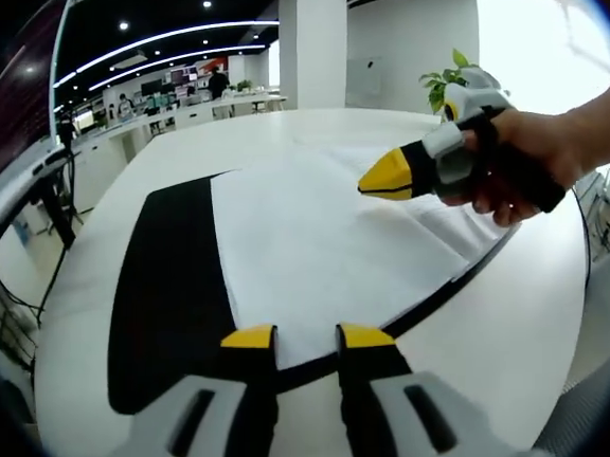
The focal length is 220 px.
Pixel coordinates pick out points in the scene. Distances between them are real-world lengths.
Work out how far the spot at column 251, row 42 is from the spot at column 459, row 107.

roughly 7.200 meters

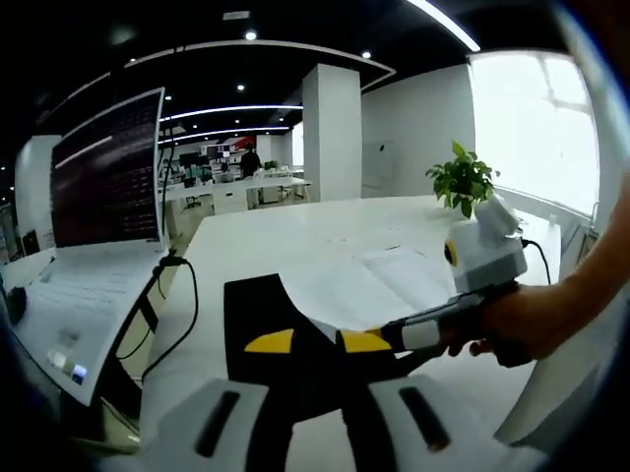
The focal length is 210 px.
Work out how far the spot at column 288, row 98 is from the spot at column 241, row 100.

roughly 1.200 meters

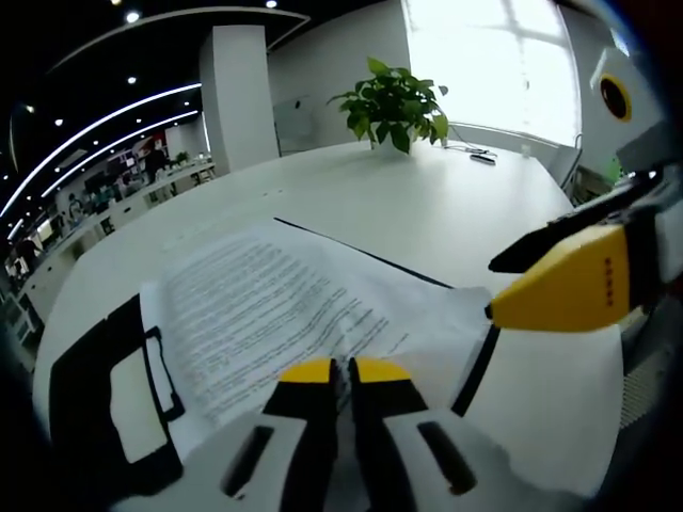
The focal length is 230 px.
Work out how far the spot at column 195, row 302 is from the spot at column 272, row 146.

roughly 2.945 meters

